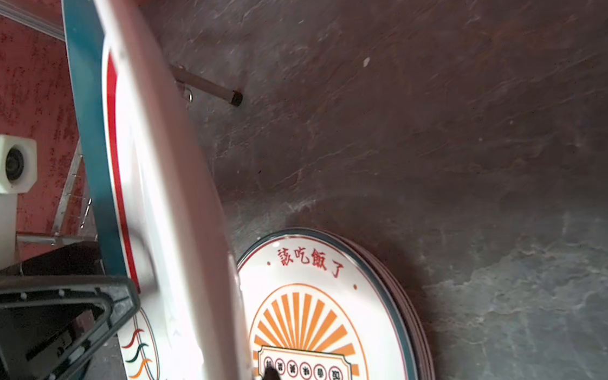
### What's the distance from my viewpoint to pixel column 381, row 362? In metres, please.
0.24 metres

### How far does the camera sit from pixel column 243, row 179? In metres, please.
0.40 metres

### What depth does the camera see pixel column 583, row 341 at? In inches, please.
8 inches

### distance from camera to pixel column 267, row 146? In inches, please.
15 inches

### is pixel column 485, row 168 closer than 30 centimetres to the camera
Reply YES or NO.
YES

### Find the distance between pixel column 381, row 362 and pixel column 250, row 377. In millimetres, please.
190 millimetres

